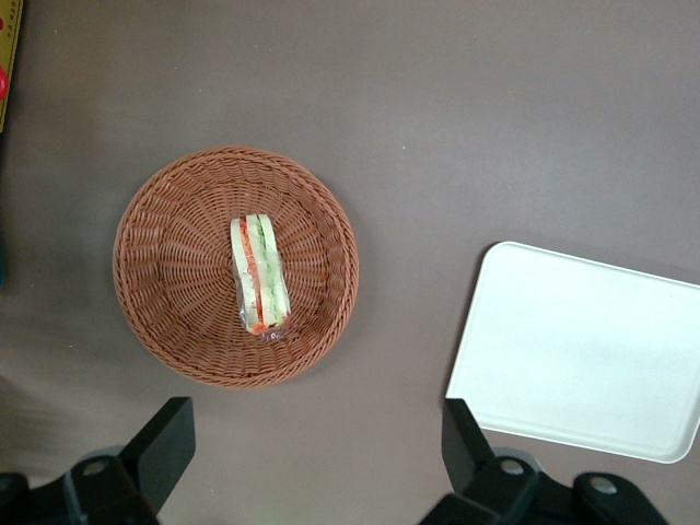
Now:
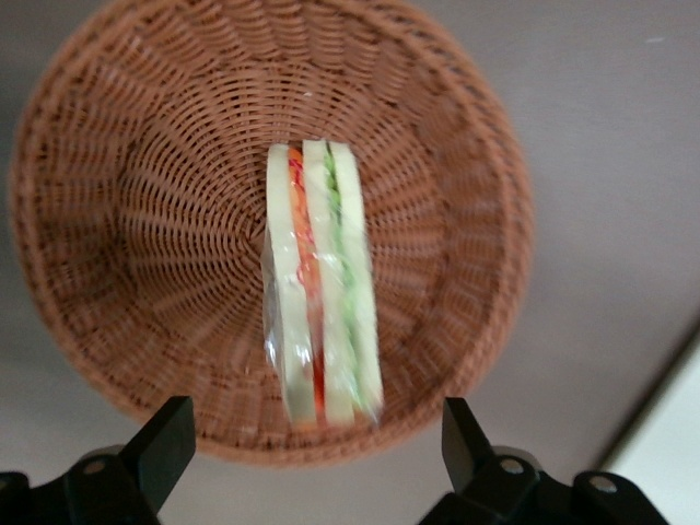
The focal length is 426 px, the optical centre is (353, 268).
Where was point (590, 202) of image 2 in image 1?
[397, 225]
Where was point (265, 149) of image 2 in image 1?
[229, 222]
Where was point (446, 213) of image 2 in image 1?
[323, 240]
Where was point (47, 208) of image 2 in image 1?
[129, 263]
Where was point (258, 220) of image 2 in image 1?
[230, 257]
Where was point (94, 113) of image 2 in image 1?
[149, 217]
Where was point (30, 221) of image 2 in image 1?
[122, 270]
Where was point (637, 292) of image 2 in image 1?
[436, 268]
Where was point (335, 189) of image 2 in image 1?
[262, 234]
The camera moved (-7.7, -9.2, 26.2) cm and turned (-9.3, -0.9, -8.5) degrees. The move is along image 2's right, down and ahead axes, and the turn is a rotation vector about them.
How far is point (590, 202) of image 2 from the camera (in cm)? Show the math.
Match in image 1: (397, 225)
Lens distortion: small
Without the rotation = (397, 225) rotated by (9.3, 0.9, 8.5) degrees = (416, 161)
Disparity in x = 416 - 590 = -174 px
Pixels from centre = 416 - 353 = 63 px
Depth = (focal length · move right - pixels from centre · move ahead) / disparity = (426 · (-7.7) - 63 · 26.2) / (-174) = (-3280.2 - 1650.6) / (-174) = -4930.8 / (-174) = 28.3 cm
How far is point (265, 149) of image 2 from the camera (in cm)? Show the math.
Match in image 1: (229, 222)
Lens distortion: small
Without the rotation = (229, 222) rotated by (9.3, 0.9, 8.5) degrees = (246, 133)
Disparity in x = 246 - 265 = -19 px
Pixels from centre = 246 - 353 = -107 px
Depth = (focal length · move right - pixels from centre · move ahead) / disparity = (426 · (-7.7) - (-107) · 26.2) / (-19) = (-3280.2 - (-2803.4)) / (-19) = -476.8 / (-19) = 25.1 cm
